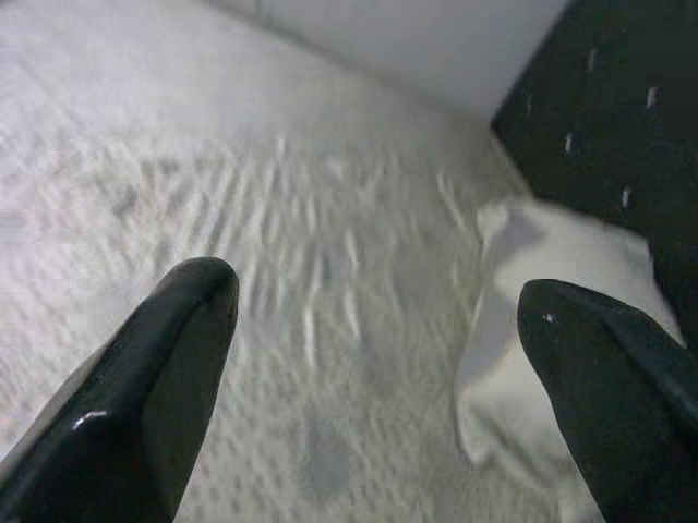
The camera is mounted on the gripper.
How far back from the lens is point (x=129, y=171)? About 61.5 centimeters from the camera.
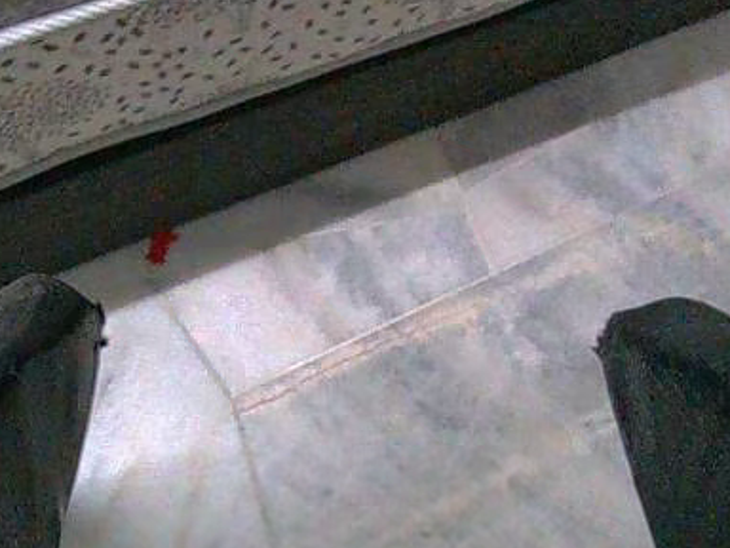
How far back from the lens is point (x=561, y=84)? About 79.8 centimeters from the camera.
